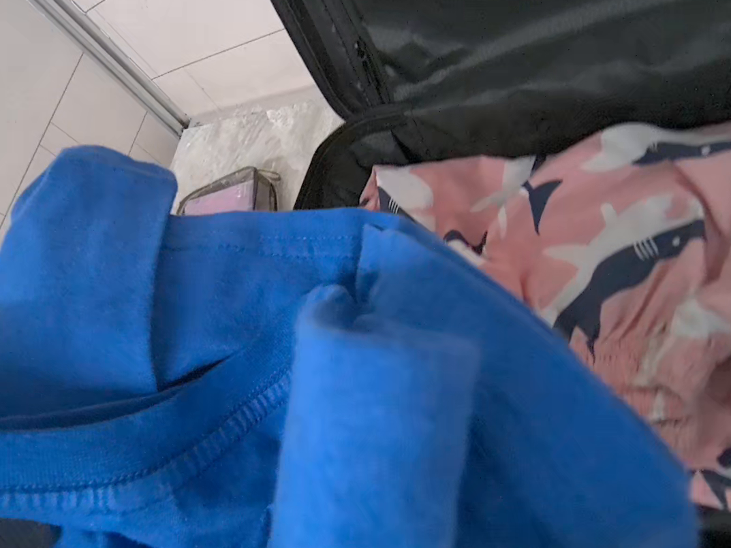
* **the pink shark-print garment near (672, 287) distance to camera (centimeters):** 27
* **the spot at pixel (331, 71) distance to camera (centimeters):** 44
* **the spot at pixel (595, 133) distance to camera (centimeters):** 37
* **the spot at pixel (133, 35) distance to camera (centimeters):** 71
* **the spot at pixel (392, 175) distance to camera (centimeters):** 42
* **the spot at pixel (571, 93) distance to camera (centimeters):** 36
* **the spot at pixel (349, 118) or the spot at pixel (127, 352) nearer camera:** spot at pixel (127, 352)
